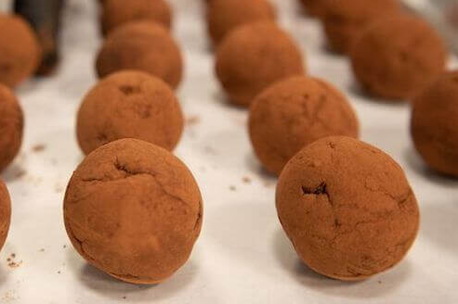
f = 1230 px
Answer this for the image: the surface at (389, 53) closer to the camera than the surface at (327, 204)? (Y/N) -> N.
distance camera the cocoa-dusted truffle @ (134, 211) -> The depth is 0.257 meters.
The surface at (388, 81) — depth? -> Around 0.341 meters.
Quick one: depth of the surface at (209, 125)? -> It's roughly 0.336 meters from the lens.
Tell me the distance between the surface at (389, 53) and the cocoa-dusted truffle @ (134, 211). -> ~0.117 meters
Let me check the distance from the surface at (209, 125) to the surface at (388, 81). -> About 0.052 meters.
